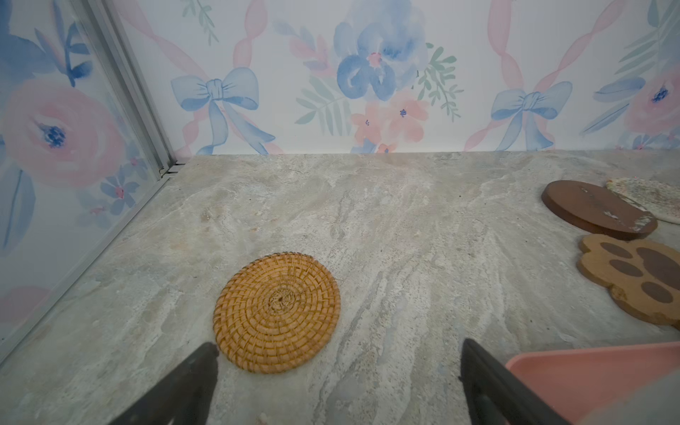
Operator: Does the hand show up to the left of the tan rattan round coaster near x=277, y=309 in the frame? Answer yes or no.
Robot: No.
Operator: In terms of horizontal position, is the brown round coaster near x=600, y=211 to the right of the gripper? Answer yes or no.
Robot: Yes.
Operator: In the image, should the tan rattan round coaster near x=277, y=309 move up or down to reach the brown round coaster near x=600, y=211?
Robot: up
